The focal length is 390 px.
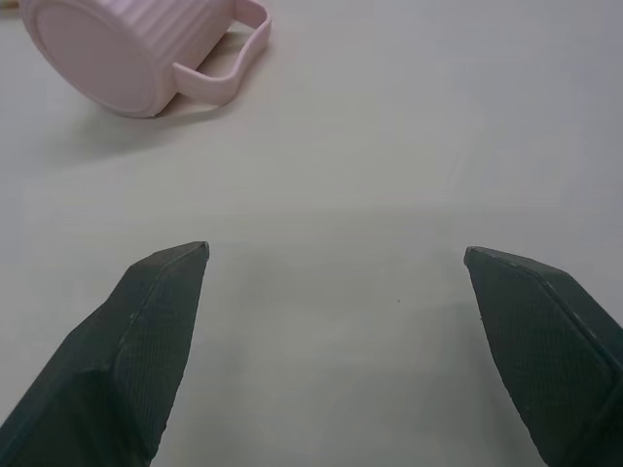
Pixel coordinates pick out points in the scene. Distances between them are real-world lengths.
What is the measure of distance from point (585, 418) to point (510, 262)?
0.033 metres

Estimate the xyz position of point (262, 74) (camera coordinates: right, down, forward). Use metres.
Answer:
(-0.026, -0.084, 0.200)

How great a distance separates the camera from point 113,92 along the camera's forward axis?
0.568 ft

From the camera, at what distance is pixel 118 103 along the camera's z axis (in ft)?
0.582

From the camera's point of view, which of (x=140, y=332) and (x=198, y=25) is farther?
(x=198, y=25)

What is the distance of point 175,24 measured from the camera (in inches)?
6.27

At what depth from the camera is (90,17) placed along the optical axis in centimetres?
14.3

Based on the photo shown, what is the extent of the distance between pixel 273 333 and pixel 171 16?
13.7cm

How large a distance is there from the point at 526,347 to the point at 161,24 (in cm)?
16.8

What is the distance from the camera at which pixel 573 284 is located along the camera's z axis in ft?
0.233

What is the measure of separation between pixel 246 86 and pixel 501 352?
0.557 ft

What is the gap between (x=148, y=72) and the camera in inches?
6.26

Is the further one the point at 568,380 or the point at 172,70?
the point at 172,70

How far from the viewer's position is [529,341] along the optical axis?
72mm

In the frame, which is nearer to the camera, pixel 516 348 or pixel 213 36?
pixel 516 348

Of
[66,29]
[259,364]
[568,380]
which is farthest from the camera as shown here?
[66,29]

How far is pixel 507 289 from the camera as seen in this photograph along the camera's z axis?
8.1cm

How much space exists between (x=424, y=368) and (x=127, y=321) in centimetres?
6.8

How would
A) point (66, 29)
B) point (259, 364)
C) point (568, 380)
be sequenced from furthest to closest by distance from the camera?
1. point (66, 29)
2. point (259, 364)
3. point (568, 380)

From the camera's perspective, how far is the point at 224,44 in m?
0.207

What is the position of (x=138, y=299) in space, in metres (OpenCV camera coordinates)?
(-0.030, 0.011, 0.065)

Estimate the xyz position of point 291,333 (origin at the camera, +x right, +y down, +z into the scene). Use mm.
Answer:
(-5, 27, 106)
